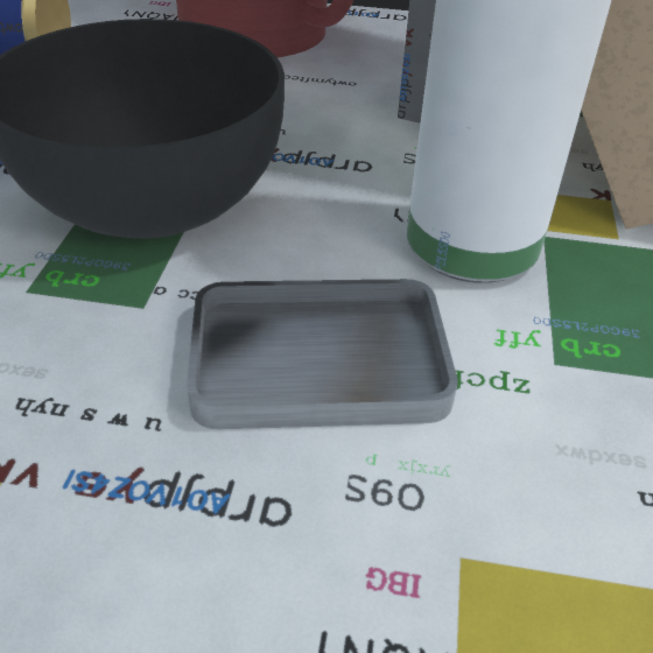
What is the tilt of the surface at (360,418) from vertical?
0 deg.
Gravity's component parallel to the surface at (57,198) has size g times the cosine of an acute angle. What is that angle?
16 deg.
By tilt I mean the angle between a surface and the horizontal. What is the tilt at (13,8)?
59 deg.
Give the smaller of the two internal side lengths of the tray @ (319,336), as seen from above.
0.053 meters.
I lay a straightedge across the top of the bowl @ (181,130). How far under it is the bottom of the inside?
0.051 meters.
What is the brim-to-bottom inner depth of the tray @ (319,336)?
0.008 meters.
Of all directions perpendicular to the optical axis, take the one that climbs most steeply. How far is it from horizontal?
48 deg.
